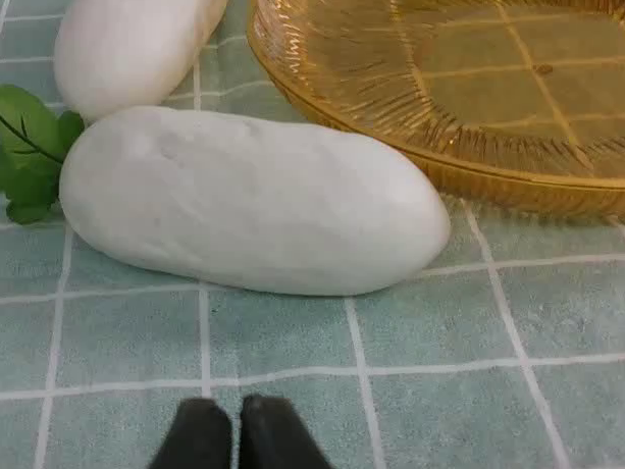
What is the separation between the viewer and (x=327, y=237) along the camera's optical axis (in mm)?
270

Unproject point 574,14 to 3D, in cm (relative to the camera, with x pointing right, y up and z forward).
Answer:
(11.7, 9.9, 43.1)

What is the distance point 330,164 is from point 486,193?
0.059 metres

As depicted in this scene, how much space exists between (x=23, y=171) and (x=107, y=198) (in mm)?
39

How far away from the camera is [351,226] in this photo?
270mm

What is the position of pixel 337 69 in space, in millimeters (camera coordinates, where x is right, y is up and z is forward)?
(11, 70, 392)

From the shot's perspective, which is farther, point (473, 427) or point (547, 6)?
point (547, 6)

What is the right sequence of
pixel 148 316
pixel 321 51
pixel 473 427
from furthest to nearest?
pixel 321 51 → pixel 148 316 → pixel 473 427

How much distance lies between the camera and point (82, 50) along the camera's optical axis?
342 mm

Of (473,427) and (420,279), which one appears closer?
(473,427)

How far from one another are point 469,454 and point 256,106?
6.97 inches

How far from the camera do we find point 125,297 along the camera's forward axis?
0.974 ft

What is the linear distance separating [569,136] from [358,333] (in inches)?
5.15

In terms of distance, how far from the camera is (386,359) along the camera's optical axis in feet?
0.919

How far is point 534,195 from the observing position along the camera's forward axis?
297 millimetres

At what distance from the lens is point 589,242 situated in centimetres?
31.9

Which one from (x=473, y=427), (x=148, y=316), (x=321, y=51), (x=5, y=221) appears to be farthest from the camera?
(x=321, y=51)

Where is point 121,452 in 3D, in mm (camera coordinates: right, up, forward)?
(-53, -61, 253)

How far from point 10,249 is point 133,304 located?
0.054 metres

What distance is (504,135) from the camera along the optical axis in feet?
1.193

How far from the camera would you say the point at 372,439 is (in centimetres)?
25.9

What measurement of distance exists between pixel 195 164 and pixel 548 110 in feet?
0.543

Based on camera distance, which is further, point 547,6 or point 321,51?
point 547,6
